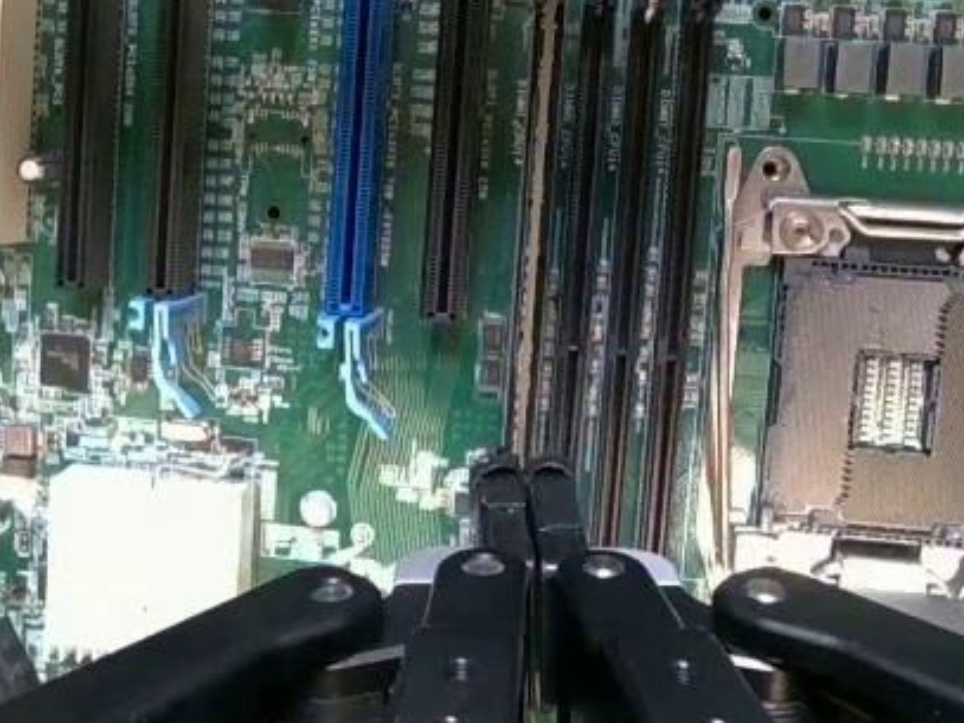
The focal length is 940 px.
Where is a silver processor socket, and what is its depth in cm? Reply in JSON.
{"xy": [913, 361], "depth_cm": 19.3}
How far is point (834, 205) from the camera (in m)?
0.190
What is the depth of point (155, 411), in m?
0.213
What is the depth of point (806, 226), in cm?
19.0
